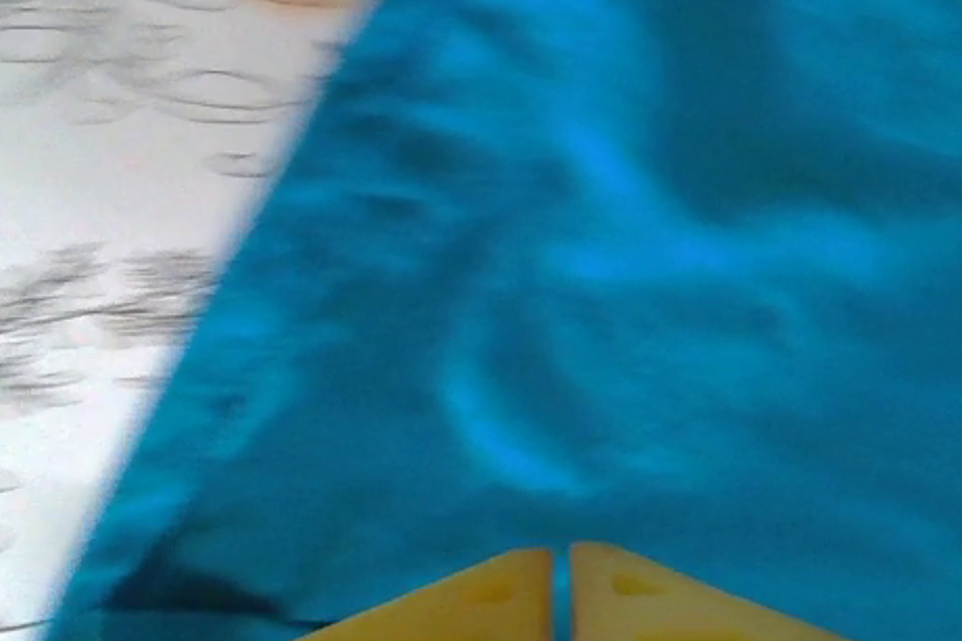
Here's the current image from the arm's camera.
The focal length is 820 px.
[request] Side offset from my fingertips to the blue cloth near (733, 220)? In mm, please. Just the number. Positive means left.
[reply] -34
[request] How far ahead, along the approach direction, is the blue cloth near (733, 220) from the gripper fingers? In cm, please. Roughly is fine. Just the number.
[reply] 8
